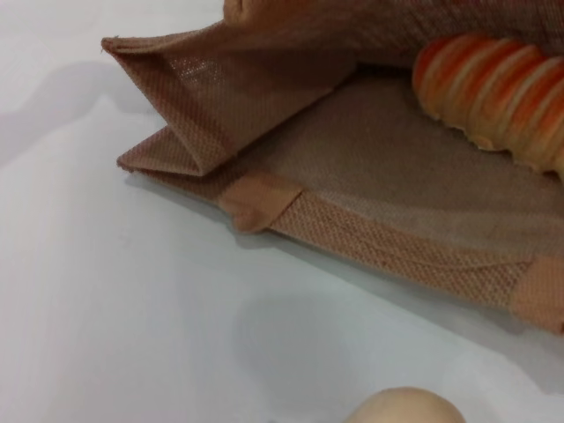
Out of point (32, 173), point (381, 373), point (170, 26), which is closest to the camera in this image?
point (381, 373)

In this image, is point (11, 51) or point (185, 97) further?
point (11, 51)

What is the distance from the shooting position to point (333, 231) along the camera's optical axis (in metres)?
0.26

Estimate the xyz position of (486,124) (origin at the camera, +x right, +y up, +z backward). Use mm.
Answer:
(100, 44, -270)

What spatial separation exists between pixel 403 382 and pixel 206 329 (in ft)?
0.30

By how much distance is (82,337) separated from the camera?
25.4 cm

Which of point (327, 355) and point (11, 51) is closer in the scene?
point (327, 355)

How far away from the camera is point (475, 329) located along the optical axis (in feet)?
0.77

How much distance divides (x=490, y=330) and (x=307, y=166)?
0.12 meters

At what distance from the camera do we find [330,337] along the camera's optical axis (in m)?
0.24

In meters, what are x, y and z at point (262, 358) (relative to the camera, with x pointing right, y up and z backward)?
(-0.011, -0.064, -0.236)

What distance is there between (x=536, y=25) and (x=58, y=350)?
287 millimetres

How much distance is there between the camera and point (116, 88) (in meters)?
0.41

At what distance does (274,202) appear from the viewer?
27.7cm

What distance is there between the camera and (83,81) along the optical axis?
420 mm

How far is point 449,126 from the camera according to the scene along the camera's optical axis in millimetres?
295

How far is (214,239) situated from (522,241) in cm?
15.2

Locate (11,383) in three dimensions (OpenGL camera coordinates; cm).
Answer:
(-12.3, -7.6, -24.1)

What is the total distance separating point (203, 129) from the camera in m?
0.28

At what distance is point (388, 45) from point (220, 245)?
0.506ft

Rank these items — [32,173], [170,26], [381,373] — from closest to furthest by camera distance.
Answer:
[381,373], [32,173], [170,26]

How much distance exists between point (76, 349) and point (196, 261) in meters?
0.07

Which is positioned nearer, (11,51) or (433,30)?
(433,30)
